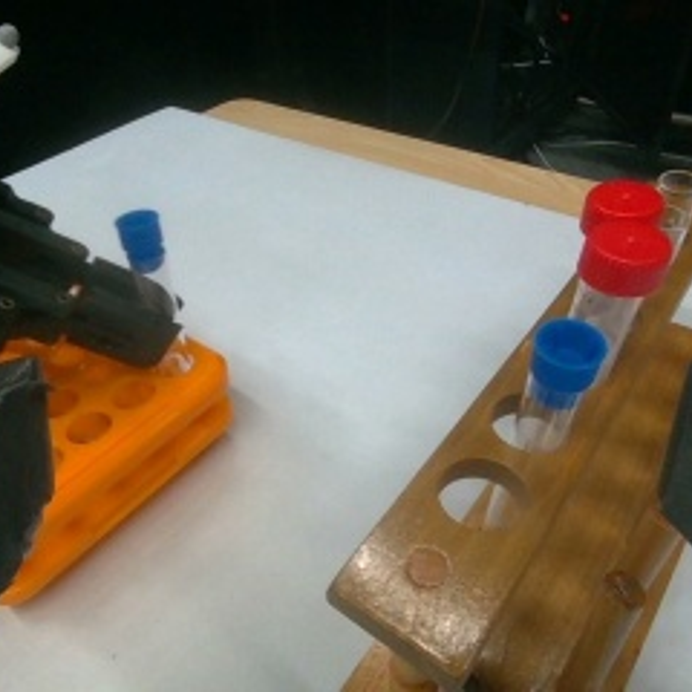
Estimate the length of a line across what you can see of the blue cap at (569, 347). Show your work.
True span ~ 1.9 cm
Edge pixels: (555, 391), (578, 320)
Span in pixels = sqrt((578 - 555)**2 + (391 - 320)**2) = 75 px
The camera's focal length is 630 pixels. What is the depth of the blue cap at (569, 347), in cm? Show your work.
Distance = focal length * true span / span in pixels = 630 * 1.9 / 75 = 16.0 cm
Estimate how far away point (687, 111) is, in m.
1.874
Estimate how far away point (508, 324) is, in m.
0.341
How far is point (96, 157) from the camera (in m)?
0.573
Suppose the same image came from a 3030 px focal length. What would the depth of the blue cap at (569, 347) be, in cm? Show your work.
Distance = focal length * true span / span in pixels = 3030 * 1.9 / 75 = 76.8 cm
